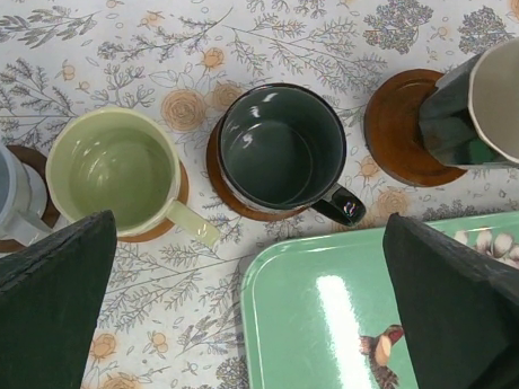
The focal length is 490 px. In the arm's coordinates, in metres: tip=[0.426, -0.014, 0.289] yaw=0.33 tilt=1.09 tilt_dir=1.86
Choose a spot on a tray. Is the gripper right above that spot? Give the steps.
Tray: at (318, 302)
Spot straight below the gripper: (224, 256)
Error right in the image ~ 0.080 m
Error up in the image ~ -0.038 m
Image right, in the arm's axes = (cos(yaw), sin(yaw)) = (cos(0.33), sin(0.33)) = (0.946, 0.324)
Image up, in the arm's axes = (-sin(yaw), cos(yaw)) = (-0.324, 0.946)
Move = error right * image right + error up * image up = 0.080 * (0.946, 0.324) + (-0.038) * (-0.324, 0.946) = (0.088, -0.010) m
Target = tip + move = (0.426, -0.014) + (0.088, -0.010) = (0.514, -0.024) m
Distance to move = sqrt(0.088**2 + (-0.010)**2) = 0.089 m
Lined up (within 0.02 m)? 0.089 >= 0.02, so no
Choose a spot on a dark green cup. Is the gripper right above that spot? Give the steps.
Dark green cup: at (282, 141)
Spot straight below the gripper: (224, 256)
Error right in the image ~ 0.047 m
Error up in the image ~ 0.098 m
Image right, in the arm's axes = (cos(yaw), sin(yaw)) = (cos(0.33), sin(0.33)) = (0.946, 0.324)
Image up, in the arm's axes = (-sin(yaw), cos(yaw)) = (-0.324, 0.946)
Move = error right * image right + error up * image up = 0.047 * (0.946, 0.324) + 0.098 * (-0.324, 0.946) = (0.013, 0.108) m
Target = tip + move = (0.426, -0.014) + (0.013, 0.108) = (0.439, 0.094) m
Distance to move = sqrt(0.013**2 + 0.108**2) = 0.109 m
Lined up (within 0.02 m)? 0.109 >= 0.02, so no
